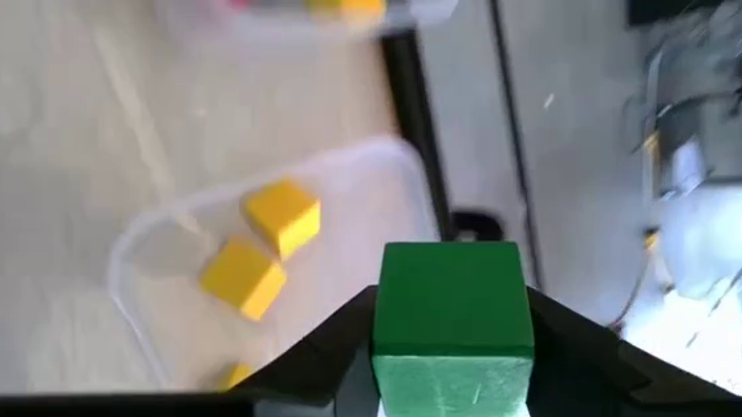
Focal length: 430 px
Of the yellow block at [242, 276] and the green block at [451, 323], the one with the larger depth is the yellow block.
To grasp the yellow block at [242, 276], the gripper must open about 4 centimetres.
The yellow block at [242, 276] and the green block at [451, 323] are 19 centimetres apart.
